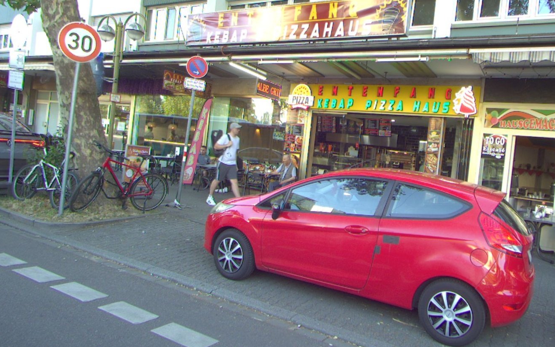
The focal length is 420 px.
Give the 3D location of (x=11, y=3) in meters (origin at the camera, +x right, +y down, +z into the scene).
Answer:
(-4.48, -2.78, 7.51)

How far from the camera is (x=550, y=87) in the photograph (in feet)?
26.1

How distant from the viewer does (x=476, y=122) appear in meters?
8.73

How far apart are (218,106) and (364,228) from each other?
10200 millimetres

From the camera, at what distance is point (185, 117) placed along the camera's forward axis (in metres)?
22.6

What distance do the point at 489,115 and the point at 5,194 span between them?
31.7ft

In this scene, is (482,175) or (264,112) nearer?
(482,175)

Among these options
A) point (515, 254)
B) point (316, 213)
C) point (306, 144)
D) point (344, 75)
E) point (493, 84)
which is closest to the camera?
point (515, 254)

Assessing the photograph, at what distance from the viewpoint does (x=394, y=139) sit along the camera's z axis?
15.0m

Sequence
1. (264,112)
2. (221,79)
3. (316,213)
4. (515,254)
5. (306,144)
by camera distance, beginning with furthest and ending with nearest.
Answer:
(221,79) → (264,112) → (306,144) → (316,213) → (515,254)

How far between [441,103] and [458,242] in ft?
20.6

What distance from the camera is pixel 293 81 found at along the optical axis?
1156cm

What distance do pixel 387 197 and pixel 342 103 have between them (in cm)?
676

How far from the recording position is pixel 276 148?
15612 mm

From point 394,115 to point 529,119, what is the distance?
9.81ft

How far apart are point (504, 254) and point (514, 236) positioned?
21 centimetres

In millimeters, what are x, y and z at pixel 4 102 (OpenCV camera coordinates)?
(-13225, -3346, 21771)

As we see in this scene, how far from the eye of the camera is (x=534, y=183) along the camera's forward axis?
12417 millimetres

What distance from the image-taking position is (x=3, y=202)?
25.5 ft

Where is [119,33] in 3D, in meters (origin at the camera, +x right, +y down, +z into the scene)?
(-3.83, -3.30, 10.58)

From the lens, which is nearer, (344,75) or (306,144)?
(344,75)

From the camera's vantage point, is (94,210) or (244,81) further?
(244,81)

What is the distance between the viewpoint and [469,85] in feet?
29.0
